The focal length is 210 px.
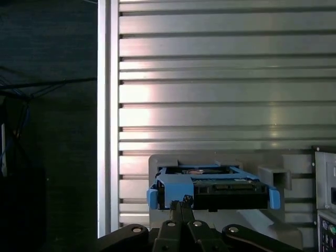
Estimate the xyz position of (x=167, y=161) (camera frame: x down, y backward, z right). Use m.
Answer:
(0.052, -0.328, -0.001)

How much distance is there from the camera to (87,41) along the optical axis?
1.206 m

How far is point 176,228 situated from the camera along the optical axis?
106 mm

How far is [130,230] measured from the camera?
0.346 feet

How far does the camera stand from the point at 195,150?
1.126ft

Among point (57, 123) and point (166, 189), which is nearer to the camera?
point (166, 189)

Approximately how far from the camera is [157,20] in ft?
1.152

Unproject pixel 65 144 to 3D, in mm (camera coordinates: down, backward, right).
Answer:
(93, -1172, -583)

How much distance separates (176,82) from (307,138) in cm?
23.5

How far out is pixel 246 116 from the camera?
343 mm

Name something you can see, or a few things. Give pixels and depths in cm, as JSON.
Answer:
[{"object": "disk", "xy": [215, 184], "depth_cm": 19.4}]

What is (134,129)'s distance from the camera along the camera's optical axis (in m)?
0.350

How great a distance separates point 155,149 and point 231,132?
129 mm

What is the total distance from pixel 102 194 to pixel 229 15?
36.7 centimetres

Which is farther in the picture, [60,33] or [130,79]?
[60,33]

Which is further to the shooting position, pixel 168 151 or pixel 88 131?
pixel 88 131

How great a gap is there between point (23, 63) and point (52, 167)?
2.105ft

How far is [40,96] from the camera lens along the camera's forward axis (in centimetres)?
119.2
